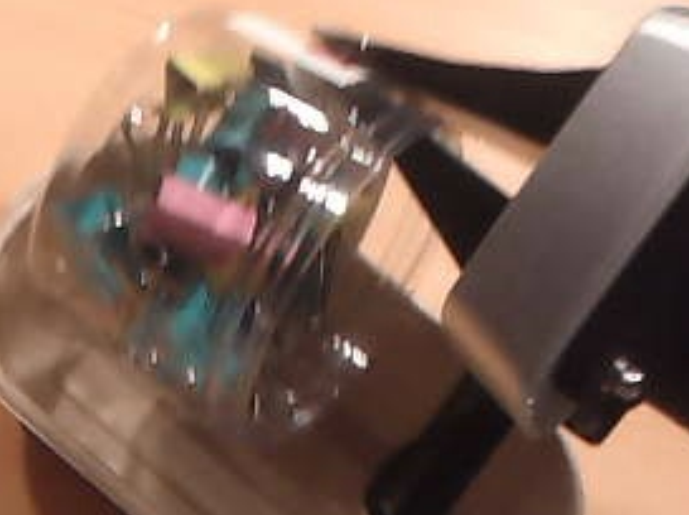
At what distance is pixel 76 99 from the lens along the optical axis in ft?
1.35

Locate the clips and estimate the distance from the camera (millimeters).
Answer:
[205, 218], 255 millimeters

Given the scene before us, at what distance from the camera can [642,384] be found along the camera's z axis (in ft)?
0.66

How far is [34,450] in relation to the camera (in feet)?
1.13

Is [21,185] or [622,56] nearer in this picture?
[622,56]

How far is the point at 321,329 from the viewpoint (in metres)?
0.27

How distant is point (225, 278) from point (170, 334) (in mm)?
21

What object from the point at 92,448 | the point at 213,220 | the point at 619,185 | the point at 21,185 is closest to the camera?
the point at 619,185

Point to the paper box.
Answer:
(147, 493)

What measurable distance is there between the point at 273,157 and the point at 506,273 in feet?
0.26

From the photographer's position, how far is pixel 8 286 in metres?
0.33

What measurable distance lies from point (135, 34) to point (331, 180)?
0.20 meters

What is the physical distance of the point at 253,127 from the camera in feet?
0.86

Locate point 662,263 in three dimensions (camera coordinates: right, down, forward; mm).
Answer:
(49, 1, 184)

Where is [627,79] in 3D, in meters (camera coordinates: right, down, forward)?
(0.044, -0.028, 0.188)

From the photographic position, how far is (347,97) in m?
0.27

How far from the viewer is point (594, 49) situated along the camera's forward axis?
522 mm

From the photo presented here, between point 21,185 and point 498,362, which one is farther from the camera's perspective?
point 21,185

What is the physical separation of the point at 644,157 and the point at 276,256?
0.314 feet
